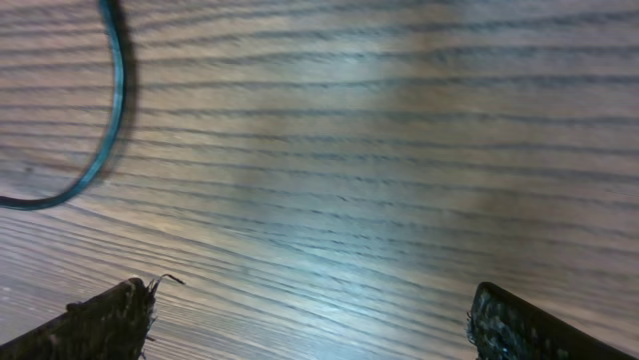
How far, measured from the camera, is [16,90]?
0.476ft

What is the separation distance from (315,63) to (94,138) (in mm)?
108

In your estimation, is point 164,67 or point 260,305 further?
point 260,305

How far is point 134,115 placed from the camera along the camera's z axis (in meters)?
0.136

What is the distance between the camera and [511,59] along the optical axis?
97 millimetres

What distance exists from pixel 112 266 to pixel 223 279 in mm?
68

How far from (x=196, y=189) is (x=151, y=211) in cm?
3.0

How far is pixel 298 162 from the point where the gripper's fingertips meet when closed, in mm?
53

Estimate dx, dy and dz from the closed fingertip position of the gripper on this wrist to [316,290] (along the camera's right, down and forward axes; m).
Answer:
(0.000, 0.017, 0.056)

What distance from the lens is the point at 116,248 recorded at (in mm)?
171

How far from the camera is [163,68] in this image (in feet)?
0.408

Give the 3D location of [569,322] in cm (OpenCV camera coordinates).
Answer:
(10.1, 5.7, 12.8)

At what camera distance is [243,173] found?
0.442ft

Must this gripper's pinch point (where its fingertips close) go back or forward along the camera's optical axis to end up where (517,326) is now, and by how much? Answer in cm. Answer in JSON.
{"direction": "back", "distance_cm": 1.9}

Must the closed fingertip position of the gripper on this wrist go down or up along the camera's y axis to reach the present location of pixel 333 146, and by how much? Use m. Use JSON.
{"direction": "up", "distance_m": 0.047}

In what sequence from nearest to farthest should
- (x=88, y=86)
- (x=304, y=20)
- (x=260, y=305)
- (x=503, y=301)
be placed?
1. (x=503, y=301)
2. (x=304, y=20)
3. (x=88, y=86)
4. (x=260, y=305)

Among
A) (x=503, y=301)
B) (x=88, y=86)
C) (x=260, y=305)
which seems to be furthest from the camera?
(x=260, y=305)

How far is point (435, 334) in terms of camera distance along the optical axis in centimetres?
14.6

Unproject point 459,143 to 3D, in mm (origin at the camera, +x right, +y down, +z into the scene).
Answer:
(49, -12, 110)

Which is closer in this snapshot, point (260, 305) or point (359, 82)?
point (359, 82)

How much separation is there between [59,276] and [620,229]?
275mm

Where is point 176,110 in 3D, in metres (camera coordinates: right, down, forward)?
(-0.057, -0.027, 0.130)

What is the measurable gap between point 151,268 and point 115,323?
103mm

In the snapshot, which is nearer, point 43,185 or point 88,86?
point 88,86

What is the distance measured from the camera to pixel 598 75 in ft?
0.308

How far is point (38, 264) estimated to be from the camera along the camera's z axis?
19.3 cm

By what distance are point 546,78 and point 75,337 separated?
138 millimetres
